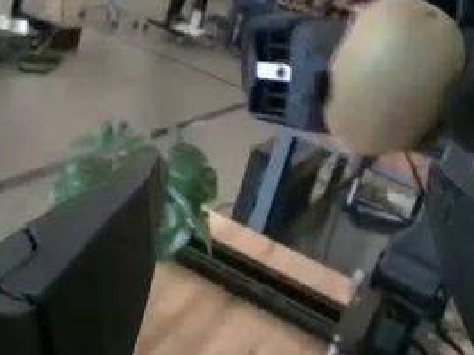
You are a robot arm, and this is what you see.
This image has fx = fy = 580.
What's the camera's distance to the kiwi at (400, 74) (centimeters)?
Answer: That's 22.1 cm.
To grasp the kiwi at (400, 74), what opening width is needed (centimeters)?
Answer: 4.8 cm, roughly.
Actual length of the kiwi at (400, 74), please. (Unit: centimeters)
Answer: It measures roughly 6.8 cm.
